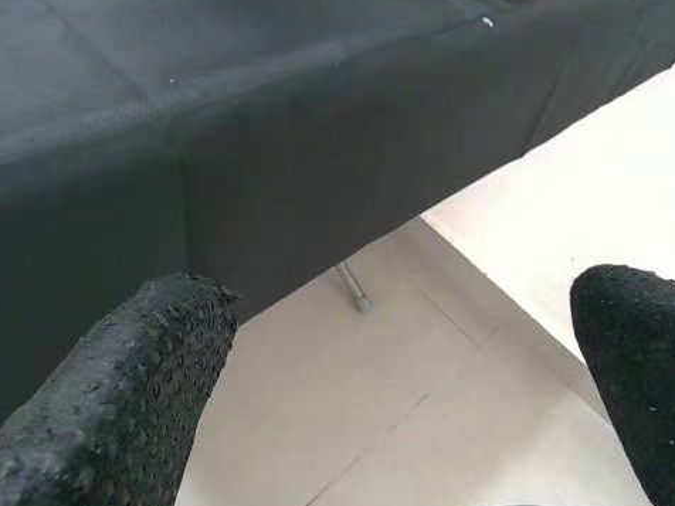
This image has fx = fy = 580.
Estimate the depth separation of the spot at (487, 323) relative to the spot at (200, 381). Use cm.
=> approximately 104.2 cm
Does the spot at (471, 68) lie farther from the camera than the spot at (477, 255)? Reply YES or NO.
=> NO
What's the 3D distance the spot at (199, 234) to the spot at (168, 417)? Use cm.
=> approximately 15.9 cm
